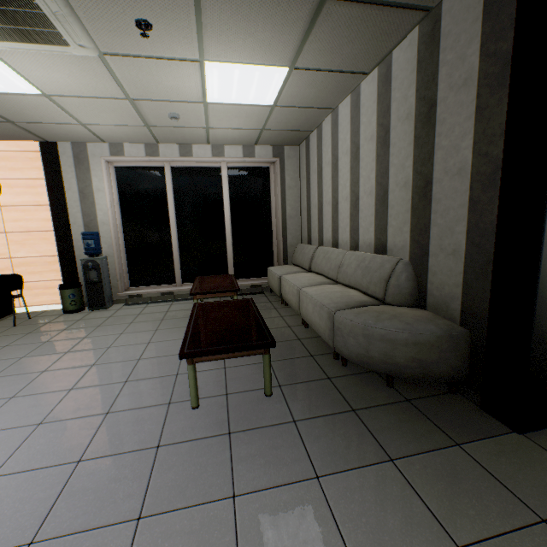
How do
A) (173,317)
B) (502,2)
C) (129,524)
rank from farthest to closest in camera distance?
(173,317), (502,2), (129,524)

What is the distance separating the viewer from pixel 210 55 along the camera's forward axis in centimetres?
285

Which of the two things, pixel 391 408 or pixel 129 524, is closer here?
pixel 129 524

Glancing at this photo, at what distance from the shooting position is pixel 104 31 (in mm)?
2451

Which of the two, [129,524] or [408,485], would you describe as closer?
[129,524]

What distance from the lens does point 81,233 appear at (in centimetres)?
528

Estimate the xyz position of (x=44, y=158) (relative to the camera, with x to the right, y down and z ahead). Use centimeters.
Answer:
(-441, -221, 525)

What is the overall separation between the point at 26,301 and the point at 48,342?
8.14 ft

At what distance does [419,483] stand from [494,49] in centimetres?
288

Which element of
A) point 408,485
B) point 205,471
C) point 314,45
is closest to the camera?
point 408,485

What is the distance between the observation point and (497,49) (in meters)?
1.89

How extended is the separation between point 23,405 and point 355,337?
311cm

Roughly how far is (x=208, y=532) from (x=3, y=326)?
5472 millimetres

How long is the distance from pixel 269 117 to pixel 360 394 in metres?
4.32

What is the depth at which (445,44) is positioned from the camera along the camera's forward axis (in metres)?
2.29

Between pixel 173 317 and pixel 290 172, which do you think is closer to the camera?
pixel 173 317

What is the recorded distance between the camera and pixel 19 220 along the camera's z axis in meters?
5.36

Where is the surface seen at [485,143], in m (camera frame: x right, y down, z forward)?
(1.56, -0.96, 2.01)

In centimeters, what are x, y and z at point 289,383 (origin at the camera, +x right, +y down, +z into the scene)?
(15, 107, 265)

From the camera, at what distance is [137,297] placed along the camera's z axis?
6.02 meters

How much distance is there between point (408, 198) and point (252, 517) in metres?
2.93

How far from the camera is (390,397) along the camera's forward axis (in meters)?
2.37

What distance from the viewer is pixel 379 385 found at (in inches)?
100
